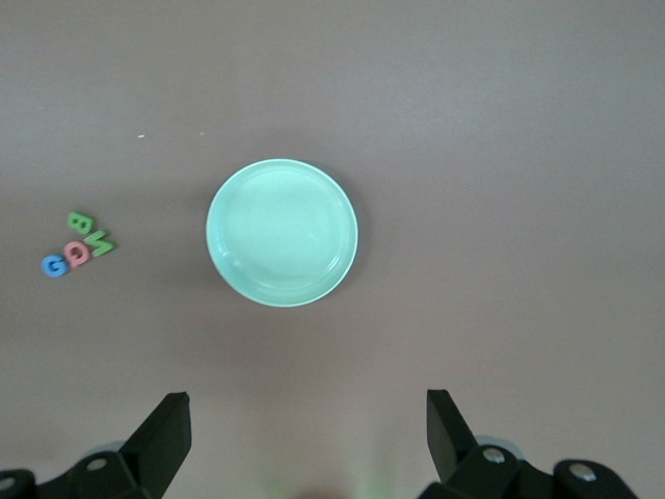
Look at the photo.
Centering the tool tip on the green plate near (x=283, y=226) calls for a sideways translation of 0.06 m left.
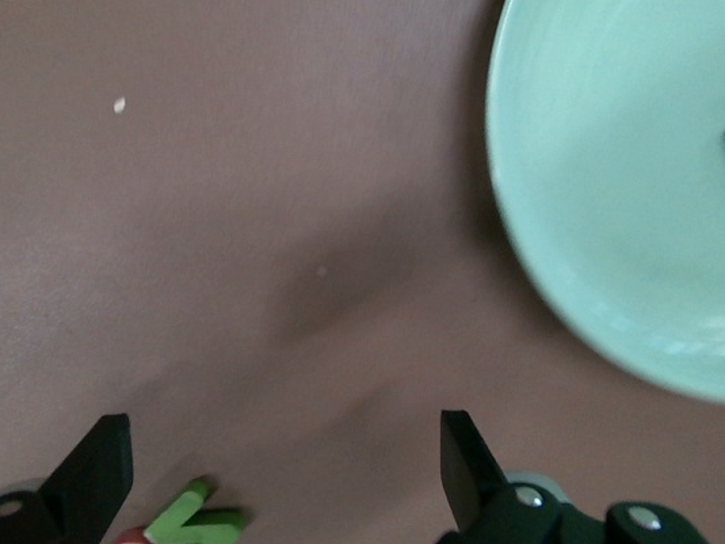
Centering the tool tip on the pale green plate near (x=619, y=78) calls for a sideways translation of 0.12 m right.
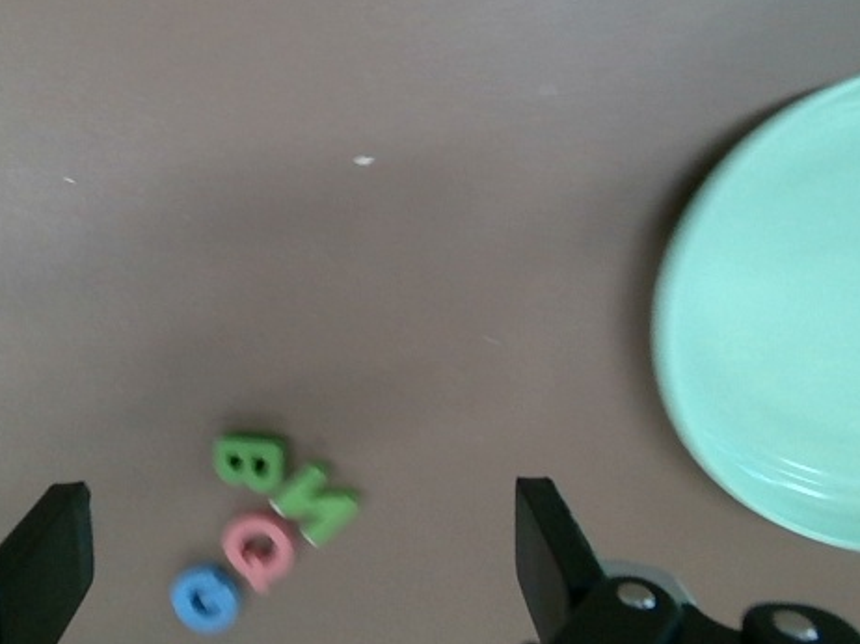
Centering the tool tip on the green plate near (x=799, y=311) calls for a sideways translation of 0.20 m right.
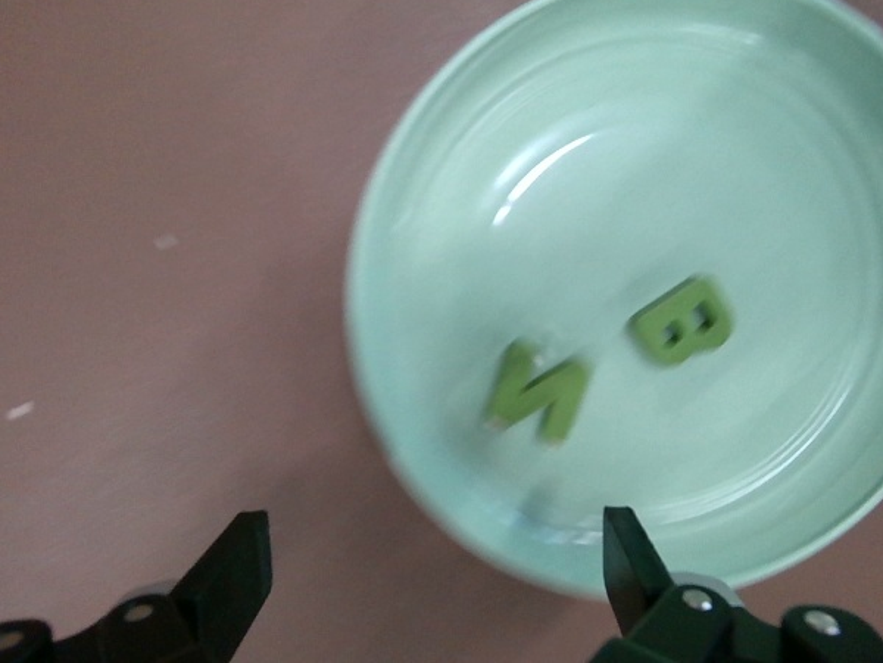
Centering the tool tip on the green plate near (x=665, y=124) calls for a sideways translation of 0.08 m right.
